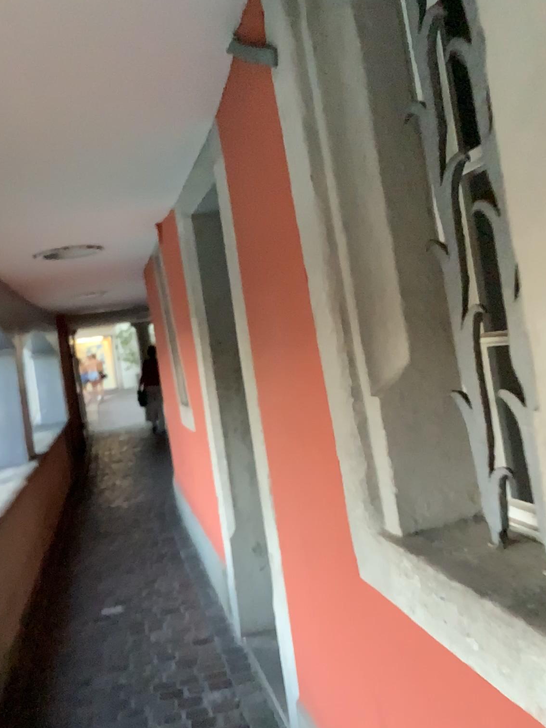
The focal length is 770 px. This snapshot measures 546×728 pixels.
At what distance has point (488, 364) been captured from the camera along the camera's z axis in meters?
1.16

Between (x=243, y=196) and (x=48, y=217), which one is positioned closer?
(x=243, y=196)

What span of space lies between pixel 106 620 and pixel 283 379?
2.48 m

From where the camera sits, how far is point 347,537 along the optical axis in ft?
5.02

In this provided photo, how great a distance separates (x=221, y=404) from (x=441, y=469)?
7.21 feet

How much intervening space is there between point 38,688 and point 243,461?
1.28 meters

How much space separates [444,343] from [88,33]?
94 centimetres

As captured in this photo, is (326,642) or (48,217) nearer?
(326,642)

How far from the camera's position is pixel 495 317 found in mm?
1157

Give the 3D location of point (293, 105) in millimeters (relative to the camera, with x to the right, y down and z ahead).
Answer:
(37, -466, 1401)

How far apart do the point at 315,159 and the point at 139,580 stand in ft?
11.4

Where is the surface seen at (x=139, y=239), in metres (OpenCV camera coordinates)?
(-0.74, -0.69, 4.24)

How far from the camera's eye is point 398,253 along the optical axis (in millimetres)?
1349

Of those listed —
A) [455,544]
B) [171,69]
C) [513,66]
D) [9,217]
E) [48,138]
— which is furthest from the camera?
[9,217]

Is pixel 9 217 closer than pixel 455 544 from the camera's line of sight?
No

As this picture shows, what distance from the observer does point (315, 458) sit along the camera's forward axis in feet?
5.66

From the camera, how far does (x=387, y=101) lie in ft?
4.39

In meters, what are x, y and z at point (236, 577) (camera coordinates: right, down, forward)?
(-0.17, 0.99, 3.58)

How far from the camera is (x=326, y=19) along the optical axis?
1.32 m

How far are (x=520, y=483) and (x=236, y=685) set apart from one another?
2217 mm

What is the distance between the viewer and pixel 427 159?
1.25 meters

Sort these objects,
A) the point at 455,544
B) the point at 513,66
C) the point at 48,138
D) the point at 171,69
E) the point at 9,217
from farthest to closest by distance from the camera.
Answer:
1. the point at 9,217
2. the point at 48,138
3. the point at 171,69
4. the point at 455,544
5. the point at 513,66

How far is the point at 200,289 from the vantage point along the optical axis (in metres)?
3.36
